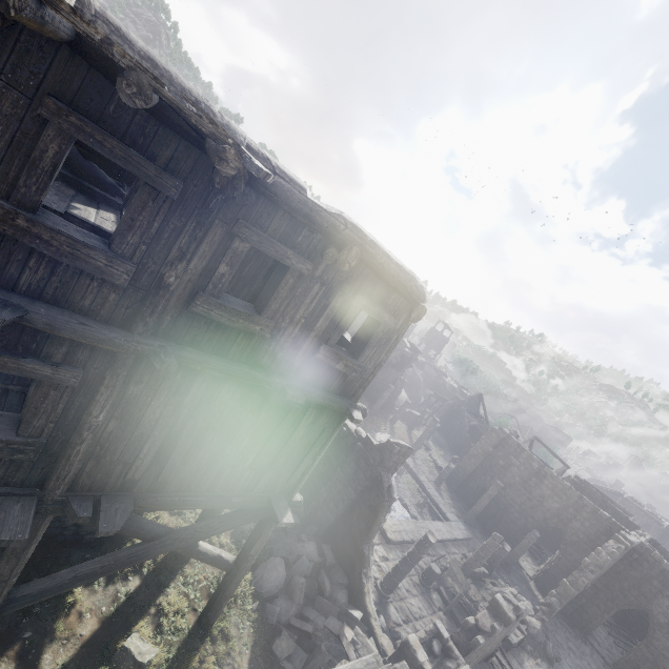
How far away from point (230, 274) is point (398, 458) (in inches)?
422

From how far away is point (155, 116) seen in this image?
12.0 ft

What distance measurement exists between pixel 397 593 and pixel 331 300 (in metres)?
15.0

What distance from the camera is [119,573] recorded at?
8.14 metres

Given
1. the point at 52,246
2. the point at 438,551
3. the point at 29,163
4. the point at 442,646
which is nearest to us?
the point at 29,163

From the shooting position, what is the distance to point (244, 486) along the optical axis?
7049 mm

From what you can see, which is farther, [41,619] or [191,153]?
[41,619]

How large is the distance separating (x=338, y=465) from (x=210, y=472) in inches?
353

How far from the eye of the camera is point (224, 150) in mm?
2863

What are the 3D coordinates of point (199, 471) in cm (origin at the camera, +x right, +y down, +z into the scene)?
(-248, 252, 618)

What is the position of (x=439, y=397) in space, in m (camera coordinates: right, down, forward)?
(15.17, 9.04, 48.75)

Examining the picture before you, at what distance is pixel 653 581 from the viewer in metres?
20.0

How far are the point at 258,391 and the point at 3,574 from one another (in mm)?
4565

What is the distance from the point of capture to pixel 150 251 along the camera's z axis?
13.8 feet

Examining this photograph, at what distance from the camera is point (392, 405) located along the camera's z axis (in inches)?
1433

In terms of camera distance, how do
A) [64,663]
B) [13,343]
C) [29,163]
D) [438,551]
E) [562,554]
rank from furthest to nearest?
[562,554] → [438,551] → [64,663] → [13,343] → [29,163]

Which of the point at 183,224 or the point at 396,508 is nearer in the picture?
the point at 183,224

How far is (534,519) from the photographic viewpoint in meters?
25.0

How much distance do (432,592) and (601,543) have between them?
1419cm

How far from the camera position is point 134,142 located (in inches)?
145

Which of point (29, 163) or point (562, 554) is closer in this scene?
point (29, 163)

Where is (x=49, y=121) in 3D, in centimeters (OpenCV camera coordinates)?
(-274, -206, 325)

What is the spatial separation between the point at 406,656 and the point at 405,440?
922 inches
